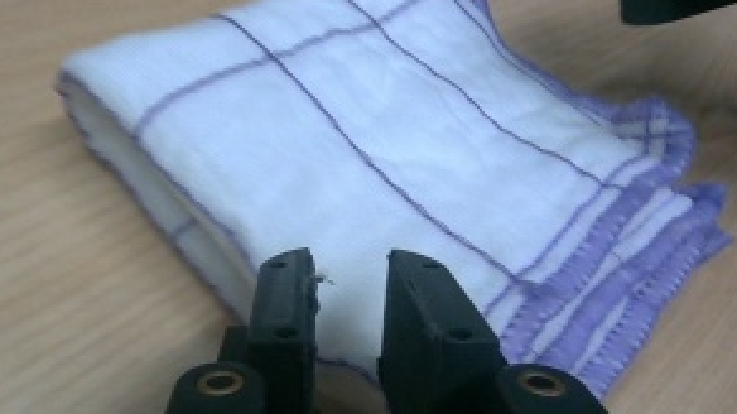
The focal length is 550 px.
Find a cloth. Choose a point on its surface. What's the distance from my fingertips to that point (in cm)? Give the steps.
Where the fingertips would meet: at (344, 317), depth ≈ 11.4 cm
Cloth: at (329, 122), depth ≈ 14.8 cm
Ahead = object depth − fingertip depth = 14.8 − 11.4 = 3.4 cm
Right of the fingertips ≈ -0.1 cm
Down from the fingertips ≈ -5.0 cm
Distance = √(ahead² + right² + down²) = √(3.4² + (-0.1)² + (-5.0)²) = 6.0 cm
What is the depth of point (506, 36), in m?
0.22
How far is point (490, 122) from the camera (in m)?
0.17
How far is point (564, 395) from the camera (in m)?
0.07
